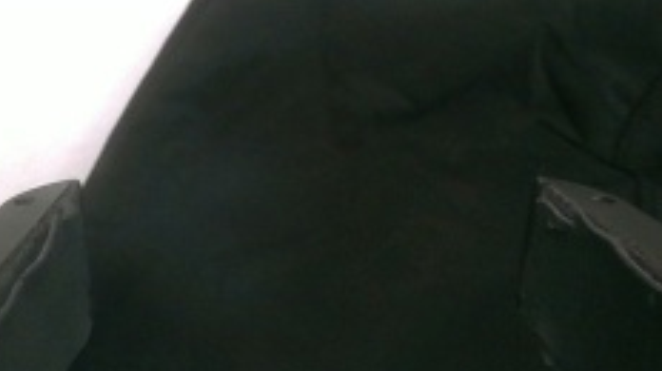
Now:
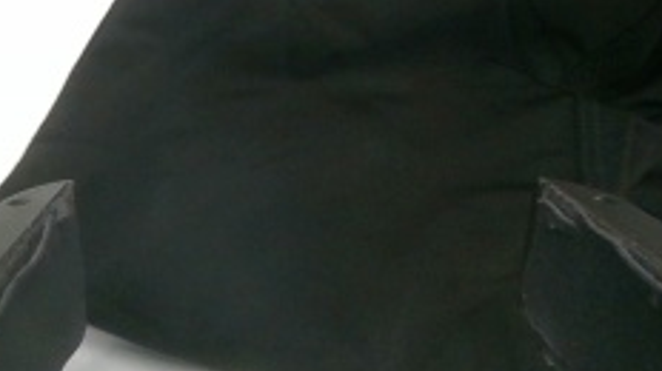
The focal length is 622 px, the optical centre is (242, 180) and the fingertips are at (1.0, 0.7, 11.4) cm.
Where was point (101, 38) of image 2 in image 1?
[134, 112]
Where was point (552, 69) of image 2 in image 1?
[603, 138]
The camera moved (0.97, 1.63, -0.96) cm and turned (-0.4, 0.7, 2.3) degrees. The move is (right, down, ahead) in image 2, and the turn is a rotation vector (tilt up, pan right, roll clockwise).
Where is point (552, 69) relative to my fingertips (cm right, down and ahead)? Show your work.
In image 1: (603, 138)
Lens distortion: small
Without the rotation = (603, 138) rotated by (0.4, -0.7, -2.3) degrees = (591, 120)
Shift in y = 120 - 69 = 51 px
Pixels from centre = 120 - 180 = -60 px
Depth = (focal length * move down - pixels from centre * move ahead) / shift = (622 * 1.63 - (-60) * (-0.96)) / 51 = (1013.86 - 57.6) / 51 = 956.26 / 51 = 18.8 cm
Right of the camera = (x - centre x) * depth / focal length = (552 - 242) * 18.8 / 622 = 9.4 cm
Down from the camera = (y - centre y) * depth / focal length = (69 - 180) * 18.8 / 622 = -3.4 cm
From the fingertips = (right, down, depth) - fingertips = (9.4, -3.4, 18.8) - (1.0, 0.7, 11.4) = (8.4, -4.1, 7.4) cm
Would closing now pinch that exact spot? no
